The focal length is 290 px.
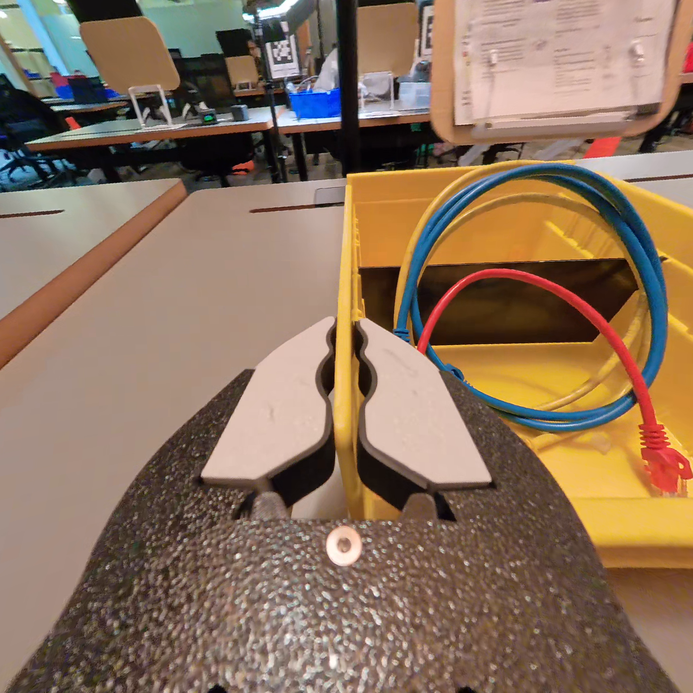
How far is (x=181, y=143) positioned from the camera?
5.227 feet

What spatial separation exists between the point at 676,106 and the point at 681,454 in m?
2.42

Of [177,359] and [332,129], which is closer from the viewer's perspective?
[177,359]

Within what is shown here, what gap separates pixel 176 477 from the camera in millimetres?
63

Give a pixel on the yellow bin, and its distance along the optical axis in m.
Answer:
[491, 235], 0.308 m

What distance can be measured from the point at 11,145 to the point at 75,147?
2.96 metres

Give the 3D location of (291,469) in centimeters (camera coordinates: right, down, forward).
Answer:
(-1.2, 2.8, 6.5)

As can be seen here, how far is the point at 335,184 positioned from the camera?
0.61 metres

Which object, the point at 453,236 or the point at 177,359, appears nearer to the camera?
the point at 177,359

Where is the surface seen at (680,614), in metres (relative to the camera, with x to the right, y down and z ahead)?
(0.143, 0.115, 0.124)

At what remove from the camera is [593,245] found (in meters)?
0.24

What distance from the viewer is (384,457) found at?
0.07 meters

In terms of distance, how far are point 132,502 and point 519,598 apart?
71 mm

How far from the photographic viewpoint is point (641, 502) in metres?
0.11

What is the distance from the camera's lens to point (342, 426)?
0.09 meters

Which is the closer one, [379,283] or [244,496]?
[244,496]

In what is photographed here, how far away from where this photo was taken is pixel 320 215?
0.49 m

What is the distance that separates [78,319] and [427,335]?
1.192 feet
